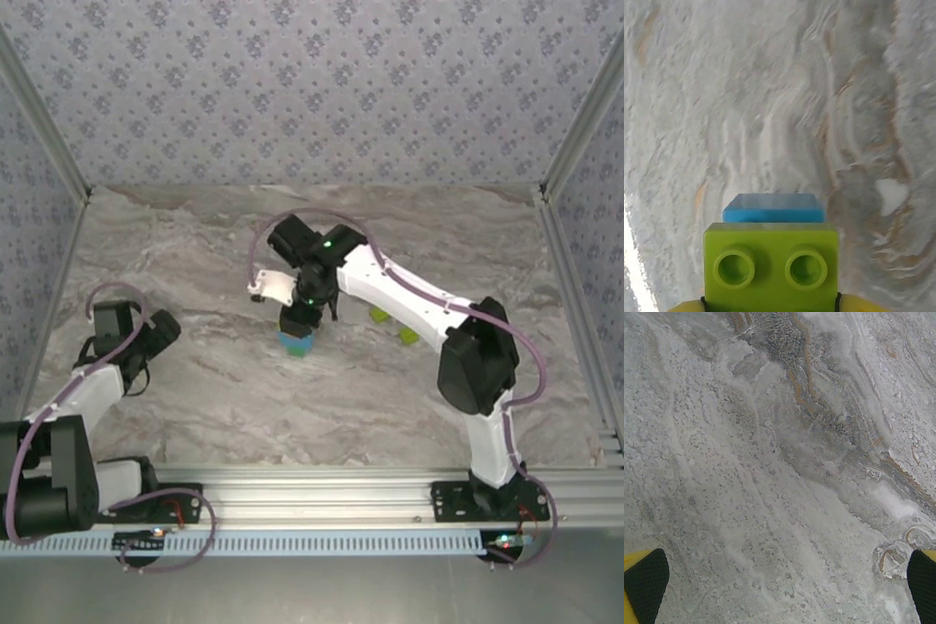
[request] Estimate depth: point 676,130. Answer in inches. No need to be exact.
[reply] Point 676,130 sits about 9in away.
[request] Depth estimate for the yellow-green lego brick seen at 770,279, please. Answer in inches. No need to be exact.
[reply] It's 3in away.
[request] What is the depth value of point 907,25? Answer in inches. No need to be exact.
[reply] Close to 8in.
